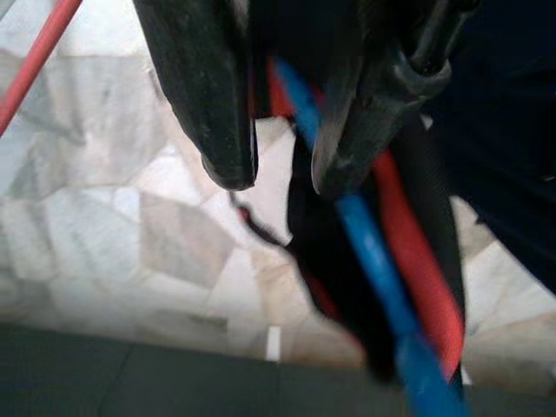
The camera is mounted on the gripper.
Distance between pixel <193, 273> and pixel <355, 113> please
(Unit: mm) 1063 millimetres.
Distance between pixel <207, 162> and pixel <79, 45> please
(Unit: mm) 910 millimetres.
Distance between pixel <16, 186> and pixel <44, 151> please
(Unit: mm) 149 millimetres.
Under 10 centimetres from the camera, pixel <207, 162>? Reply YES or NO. YES.
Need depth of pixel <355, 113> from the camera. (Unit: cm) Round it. 6 centimetres.
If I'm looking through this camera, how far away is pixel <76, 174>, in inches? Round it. 37 inches.
